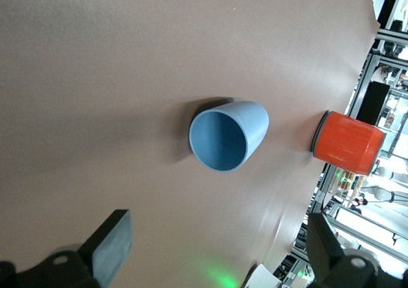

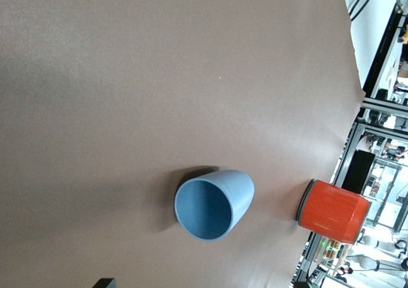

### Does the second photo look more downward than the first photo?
No.

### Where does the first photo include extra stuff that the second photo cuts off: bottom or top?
Bottom.

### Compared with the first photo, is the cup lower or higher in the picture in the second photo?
Lower.

